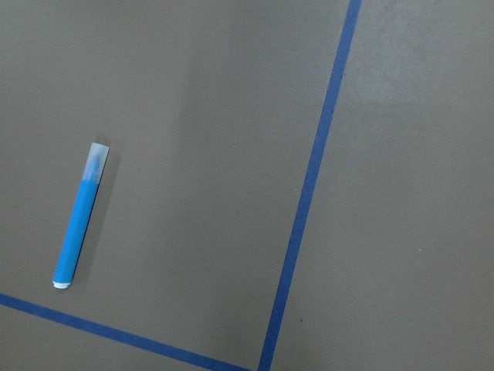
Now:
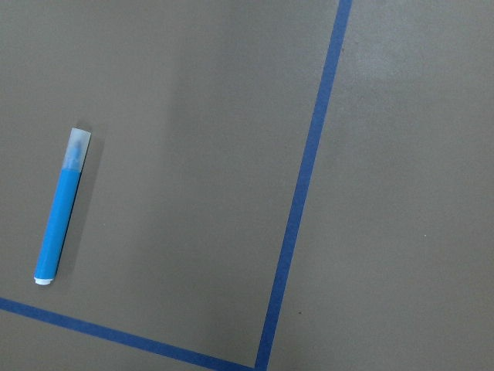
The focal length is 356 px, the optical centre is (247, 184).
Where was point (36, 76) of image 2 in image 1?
[60, 94]
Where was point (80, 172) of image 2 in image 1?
[98, 184]
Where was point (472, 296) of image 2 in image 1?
[463, 308]
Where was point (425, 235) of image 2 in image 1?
[420, 249]
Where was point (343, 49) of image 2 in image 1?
[345, 74]
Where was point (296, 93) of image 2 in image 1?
[300, 114]
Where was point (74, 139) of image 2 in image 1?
[93, 153]
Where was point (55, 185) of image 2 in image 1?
[75, 195]
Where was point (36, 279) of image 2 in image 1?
[55, 283]
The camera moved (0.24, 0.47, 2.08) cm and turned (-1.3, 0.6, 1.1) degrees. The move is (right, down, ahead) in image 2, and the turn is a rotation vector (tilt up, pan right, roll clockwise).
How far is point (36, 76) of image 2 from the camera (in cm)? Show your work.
In image 1: (60, 94)
Lens distortion: small
Corrected for the turn = (60, 94) rotated by (1.3, -0.6, -1.1) degrees = (52, 89)
Shift in x = 52 − 36 = 16 px
Pixels from centre = 52 − 247 = -195 px
Depth = (focal length × move right − pixels from centre × move ahead) / shift = (356 × 0.24 − (-195) × 2.08) / 16 = (85.44 − (-405.6)) / 16 = 491.04 / 16 = 30.7 cm
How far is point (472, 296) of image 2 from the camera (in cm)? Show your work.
In image 1: (463, 308)
Lens distortion: small
Corrected for the turn = (463, 308) rotated by (1.3, -0.6, -1.1) degrees = (459, 294)
Shift in x = 459 − 472 = -13 px
Pixels from centre = 459 − 247 = 212 px
Depth = (focal length × move right − pixels from centre × move ahead) / shift = (356 × 0.24 − 212 × 2.08) / (-13) = (85.44 − 440.96) / (-13) = -355.52 / (-13) = 27.3 cm
